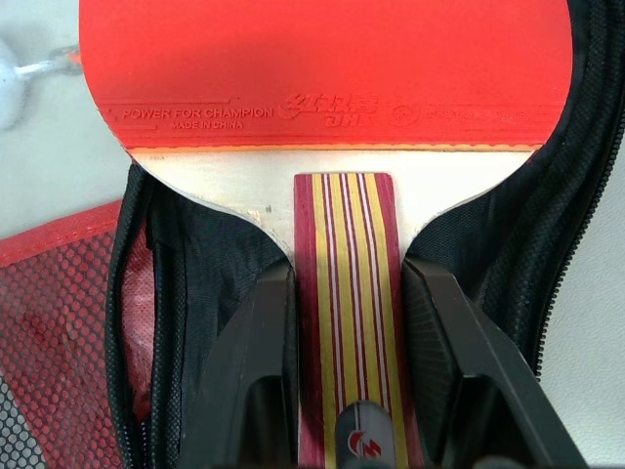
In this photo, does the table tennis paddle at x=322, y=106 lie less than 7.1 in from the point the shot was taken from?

yes

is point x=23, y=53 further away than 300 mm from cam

no

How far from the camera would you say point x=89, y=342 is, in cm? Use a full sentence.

Point x=89, y=342 has a depth from the camera of 14 cm.

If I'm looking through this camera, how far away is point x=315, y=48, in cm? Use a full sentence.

The estimated depth of point x=315, y=48 from the camera is 10 cm.

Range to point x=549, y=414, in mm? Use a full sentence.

Along the camera's viewing axis, point x=549, y=414 is 55 mm out.

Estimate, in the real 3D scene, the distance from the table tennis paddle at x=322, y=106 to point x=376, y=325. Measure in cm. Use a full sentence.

The table tennis paddle at x=322, y=106 and point x=376, y=325 sit about 6 cm from each other.

